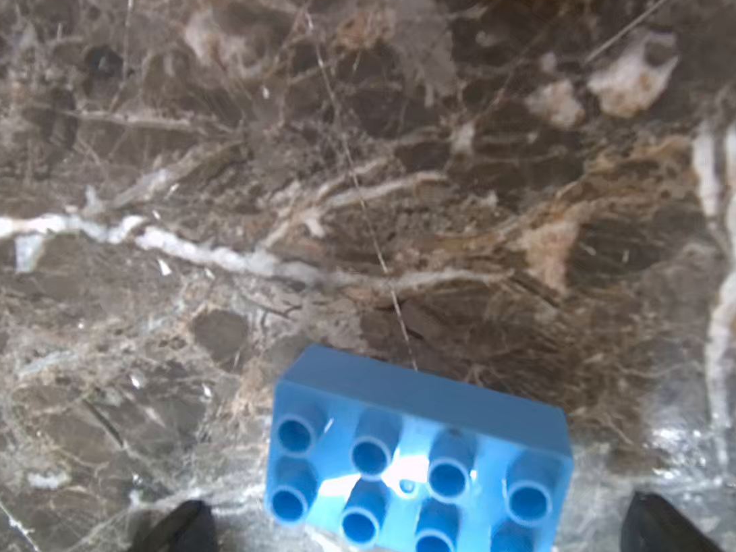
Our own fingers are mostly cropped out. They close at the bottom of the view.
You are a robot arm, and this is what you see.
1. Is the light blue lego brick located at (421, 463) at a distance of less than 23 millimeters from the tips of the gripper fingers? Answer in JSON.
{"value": true}
